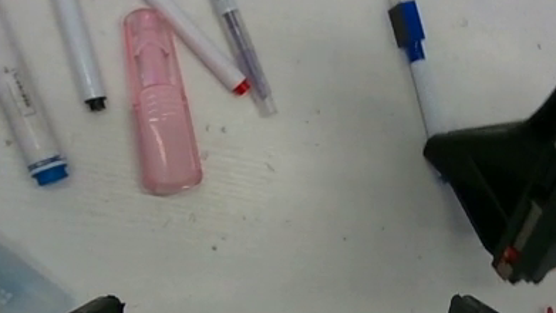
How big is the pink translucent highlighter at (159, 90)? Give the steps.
Physical size ~ 8.7 cm
Endpoints: (148, 8), (174, 194)
Apparent size = sqrt((174 - 148)**2 + (194 - 8)**2) = 188 px
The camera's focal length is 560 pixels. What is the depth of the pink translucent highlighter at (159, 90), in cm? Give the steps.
Distance = focal length * physical size / apparent size = 560 * 8.7 / 188 = 25.9 cm
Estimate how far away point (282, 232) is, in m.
0.287
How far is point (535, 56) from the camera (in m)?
0.356
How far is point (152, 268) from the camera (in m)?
0.261
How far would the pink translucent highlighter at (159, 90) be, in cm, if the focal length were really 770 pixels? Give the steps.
Distance = focal length * physical size / apparent size = 770 * 8.7 / 188 = 35.6 cm
